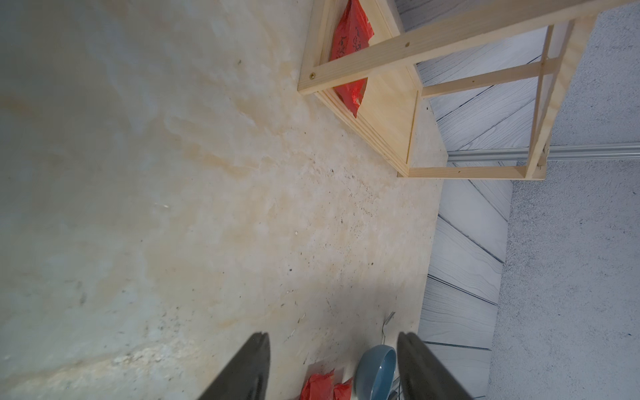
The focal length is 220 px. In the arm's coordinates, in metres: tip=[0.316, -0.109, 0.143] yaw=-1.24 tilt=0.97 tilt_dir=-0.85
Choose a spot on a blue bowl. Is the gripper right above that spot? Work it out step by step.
Blue bowl: at (376, 365)
Where the gripper would land: (191, 266)
Gap right in the picture ≈ 0.270 m
Gap up in the picture ≈ -0.252 m
Picture right, in the arm's axes = (cos(yaw), sin(yaw)) = (cos(-1.24), sin(-1.24)) = (0.325, -0.946)
Picture up, in the arm's axes = (-sin(yaw), cos(yaw)) = (0.946, 0.325)
Move = gap right × picture right + gap up × picture up = 0.270 × (0.325, -0.946) + (-0.252) × (0.946, 0.325) = (-0.151, -0.337) m
Target = tip + move = (0.316, -0.109) + (-0.151, -0.337) = (0.165, -0.446) m
Distance to move = √((-0.151)² + (-0.337)²) = 0.369 m
Lined up (within 0.02 m)? 0.369 ≥ 0.02, so no
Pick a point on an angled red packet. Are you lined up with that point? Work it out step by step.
Angled red packet: at (354, 31)
Where the gripper would land: (191, 266)
Gap right in the picture ≈ 0.154 m
Gap up in the picture ≈ 0.203 m
Picture right, in the arm's axes = (cos(yaw), sin(yaw)) = (cos(-1.24), sin(-1.24)) = (0.325, -0.946)
Picture up, in the arm's axes = (-sin(yaw), cos(yaw)) = (0.946, 0.325)
Move = gap right × picture right + gap up × picture up = 0.154 × (0.325, -0.946) + 0.203 × (0.946, 0.325) = (0.242, -0.080) m
Target = tip + move = (0.316, -0.109) + (0.242, -0.080) = (0.558, -0.189) m
Distance to move = √(0.242² + (-0.080)²) = 0.255 m
Lined up (within 0.02 m)? 0.255 ≥ 0.02, so no
